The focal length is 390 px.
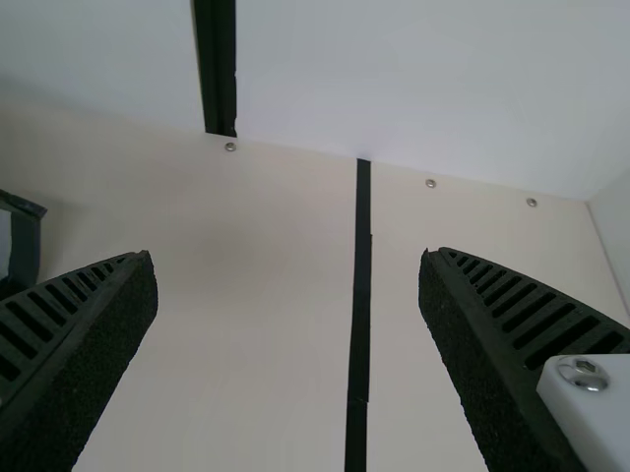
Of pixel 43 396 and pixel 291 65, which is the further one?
pixel 291 65

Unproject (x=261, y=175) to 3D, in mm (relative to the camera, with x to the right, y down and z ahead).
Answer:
(-64, -71, 459)

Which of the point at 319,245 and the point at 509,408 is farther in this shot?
the point at 319,245

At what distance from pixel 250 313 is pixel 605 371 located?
32.7 cm

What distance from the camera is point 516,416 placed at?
0.202 feet

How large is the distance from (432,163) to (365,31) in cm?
19.6

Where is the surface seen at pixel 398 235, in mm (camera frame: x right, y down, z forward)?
(94, 0, 443)

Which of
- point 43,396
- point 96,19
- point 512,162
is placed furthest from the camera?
point 512,162

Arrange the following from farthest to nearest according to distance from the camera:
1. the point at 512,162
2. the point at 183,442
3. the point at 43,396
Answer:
the point at 512,162
the point at 183,442
the point at 43,396

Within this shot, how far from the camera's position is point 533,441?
0.186ft

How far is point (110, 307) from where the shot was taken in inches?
3.44

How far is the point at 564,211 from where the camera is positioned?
1.674ft

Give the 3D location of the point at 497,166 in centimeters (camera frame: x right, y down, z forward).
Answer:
(23.2, -8.8, 49.1)

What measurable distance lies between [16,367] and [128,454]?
10.94 inches

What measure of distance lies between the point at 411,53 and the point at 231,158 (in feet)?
0.758

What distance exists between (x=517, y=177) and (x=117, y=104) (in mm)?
509

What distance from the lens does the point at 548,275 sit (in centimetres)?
44.9

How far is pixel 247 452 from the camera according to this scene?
30.2 centimetres

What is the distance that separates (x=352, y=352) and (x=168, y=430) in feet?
0.549

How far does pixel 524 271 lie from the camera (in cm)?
44.5

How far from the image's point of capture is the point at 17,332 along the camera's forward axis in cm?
7.4

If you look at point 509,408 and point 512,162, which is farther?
point 512,162

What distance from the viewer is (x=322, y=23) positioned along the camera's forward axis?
14.15 inches
